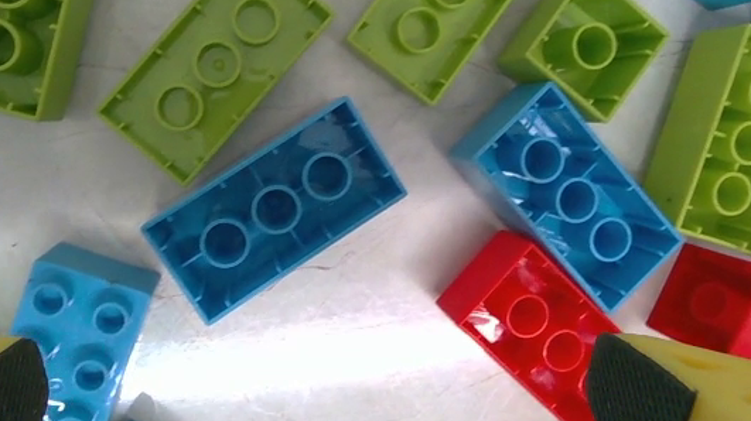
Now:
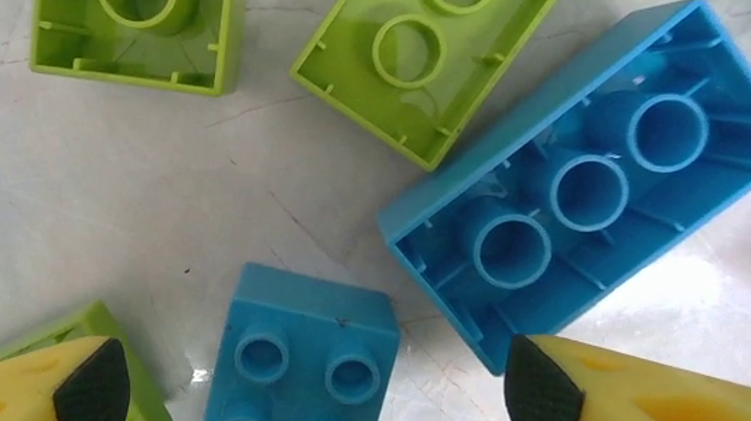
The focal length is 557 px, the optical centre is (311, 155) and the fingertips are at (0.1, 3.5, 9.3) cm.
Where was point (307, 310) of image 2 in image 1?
[87, 273]
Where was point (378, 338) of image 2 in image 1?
[133, 295]
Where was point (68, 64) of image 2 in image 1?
out of view
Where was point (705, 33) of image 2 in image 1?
[350, 118]
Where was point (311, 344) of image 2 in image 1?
[86, 295]
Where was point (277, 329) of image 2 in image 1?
[64, 284]
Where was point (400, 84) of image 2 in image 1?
[170, 127]
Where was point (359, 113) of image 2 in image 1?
[141, 144]
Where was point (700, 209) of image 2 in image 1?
[344, 226]
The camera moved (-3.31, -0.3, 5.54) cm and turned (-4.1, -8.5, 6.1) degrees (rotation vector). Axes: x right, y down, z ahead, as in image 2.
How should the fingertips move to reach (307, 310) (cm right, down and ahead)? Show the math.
Match in image 1: (87, 273)
Lens distortion: small
Without the rotation = (87, 273) rotated by (4.1, 8.5, -6.1) degrees = (191, 245)
Parallax in x = 191 - 307 = -116 px
Pixels from centre = 191 - 311 = -120 px
Depth = (focal length * move right - pixels from centre * move ahead) / parallax = (557 * (-3.31) - (-120) * 5.54) / (-116) = (-1843.67 - (-664.8)) / (-116) = -1178.87 / (-116) = 10.2 cm
Right of the camera = (x - centre x) * depth / focal length = (307 - 311) * 10.2 / 557 = -0.1 cm
Down from the camera = (y - centre y) * depth / focal length = (310 - 155) * 10.2 / 557 = 2.8 cm
From the fingertips = (right, down, depth) - fingertips = (-0.1, 2.8, 10.2) - (0.1, 3.5, 9.3) = (-0.2, -0.7, 0.9) cm
Between the fingers? maybe
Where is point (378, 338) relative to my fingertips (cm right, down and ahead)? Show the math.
Match in image 1: (133, 295)
Lens distortion: small
Without the rotation = (133, 295) rotated by (4.1, 8.5, -6.1) degrees = (235, 262)
Parallax in x = 235 - 378 = -143 px
Pixels from centre = 235 - 311 = -76 px
Depth = (focal length * move right - pixels from centre * move ahead) / parallax = (557 * (-3.31) - (-76) * 5.54) / (-143) = (-1843.67 - (-421.04)) / (-143) = -1422.63 / (-143) = 9.9 cm
Right of the camera = (x - centre x) * depth / focal length = (378 - 311) * 9.9 / 557 = 1.2 cm
Down from the camera = (y - centre y) * depth / focal length = (338 - 155) * 9.9 / 557 = 3.3 cm
From the fingertips = (right, down, depth) - fingertips = (1.2, 3.3, 9.9) - (0.1, 3.5, 9.3) = (1.1, -0.2, 0.6) cm
Between the fingers? maybe
